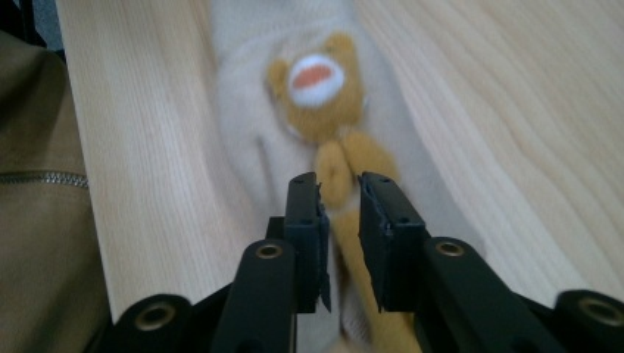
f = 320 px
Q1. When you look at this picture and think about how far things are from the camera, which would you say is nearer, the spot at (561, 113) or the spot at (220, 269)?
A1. the spot at (220, 269)

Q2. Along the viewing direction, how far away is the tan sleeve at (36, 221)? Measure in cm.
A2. Estimated at 19.0 cm.

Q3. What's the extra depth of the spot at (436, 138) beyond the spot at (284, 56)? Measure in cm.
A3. Just about 3.4 cm.

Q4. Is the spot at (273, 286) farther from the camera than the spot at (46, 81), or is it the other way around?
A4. The more distant is the spot at (46, 81).

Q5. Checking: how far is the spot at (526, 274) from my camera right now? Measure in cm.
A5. Estimated at 15.8 cm.

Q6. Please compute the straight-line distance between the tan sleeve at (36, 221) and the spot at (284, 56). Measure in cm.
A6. The distance is about 17.9 cm.

